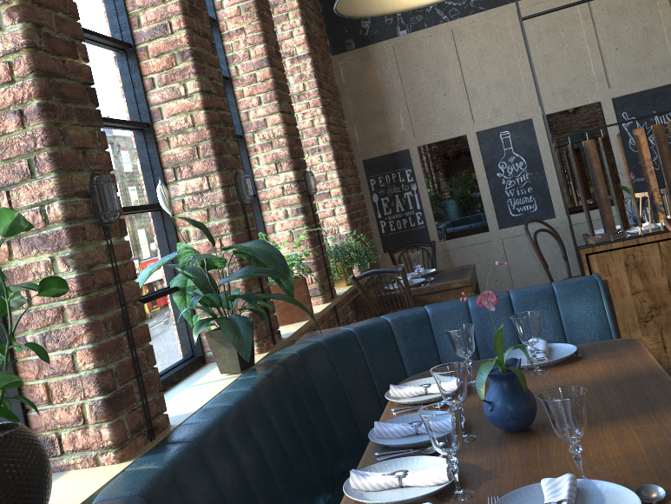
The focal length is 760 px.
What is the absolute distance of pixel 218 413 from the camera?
7.38ft

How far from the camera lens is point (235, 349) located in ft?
9.02

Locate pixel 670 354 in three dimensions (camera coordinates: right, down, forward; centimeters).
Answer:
(171, 52, 422)

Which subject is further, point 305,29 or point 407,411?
point 305,29

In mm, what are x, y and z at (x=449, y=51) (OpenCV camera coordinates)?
(870, -1548, 5972)

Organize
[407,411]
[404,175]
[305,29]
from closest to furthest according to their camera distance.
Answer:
[407,411]
[305,29]
[404,175]

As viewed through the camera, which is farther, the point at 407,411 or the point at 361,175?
the point at 361,175

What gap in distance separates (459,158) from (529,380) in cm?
370

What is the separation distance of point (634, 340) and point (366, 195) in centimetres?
360

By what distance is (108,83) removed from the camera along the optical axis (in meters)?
2.88

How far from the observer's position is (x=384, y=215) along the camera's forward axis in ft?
20.4

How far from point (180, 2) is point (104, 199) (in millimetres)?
1350

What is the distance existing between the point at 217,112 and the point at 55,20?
47.3 inches

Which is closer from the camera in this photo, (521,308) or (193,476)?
(193,476)

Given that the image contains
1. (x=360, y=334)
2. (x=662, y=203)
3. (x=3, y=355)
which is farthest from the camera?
(x=662, y=203)

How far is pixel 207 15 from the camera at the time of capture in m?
3.30

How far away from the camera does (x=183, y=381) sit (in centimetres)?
288

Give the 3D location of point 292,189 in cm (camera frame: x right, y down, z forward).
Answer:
(-24, -35, 426)

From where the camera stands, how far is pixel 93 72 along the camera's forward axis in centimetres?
278

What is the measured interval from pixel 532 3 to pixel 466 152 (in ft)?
3.91

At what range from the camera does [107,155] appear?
2156 millimetres

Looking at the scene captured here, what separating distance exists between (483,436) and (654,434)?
0.40 metres

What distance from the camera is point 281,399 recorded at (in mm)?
2671
